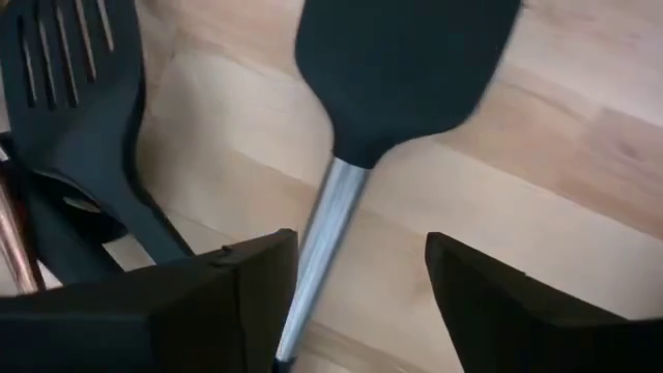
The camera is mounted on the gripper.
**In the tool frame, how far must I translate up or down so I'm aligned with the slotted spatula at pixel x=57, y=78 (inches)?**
up by 2.0 inches

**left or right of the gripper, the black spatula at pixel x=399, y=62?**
right

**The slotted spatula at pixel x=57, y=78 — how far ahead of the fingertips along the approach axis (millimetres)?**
39 millimetres

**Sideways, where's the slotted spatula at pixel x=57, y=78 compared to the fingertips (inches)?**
left by 4.6 inches

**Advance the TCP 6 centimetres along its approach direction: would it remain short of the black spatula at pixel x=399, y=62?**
no

